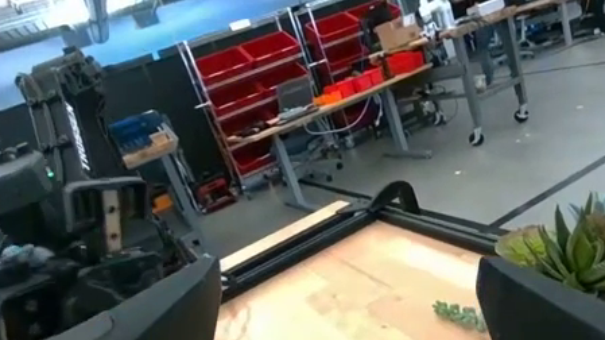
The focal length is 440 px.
1. Suppose you stand behind the camera facing the same way. Which shoulder, right or left, is the trailing sprig at [462, 316] closer to?
Options: right | left
right
2. If the arms must not cross, with one working from the image's left and the other from its right, which object goes to the left arm, the plant at [589, 255] or the trailing sprig at [462, 316]?
Options: the trailing sprig | the plant
the trailing sprig
3. Sweeping a ruler's edge bottom-to-top across the picture, which object does it meet first, the trailing sprig at [462, 316] or the plant at [589, 255]?
Options: the trailing sprig | the plant
the trailing sprig
4. Suppose someone nudged the plant at [589, 255] farther from the gripper. In the camera's view, would it shift right or left?
Options: left | right
right
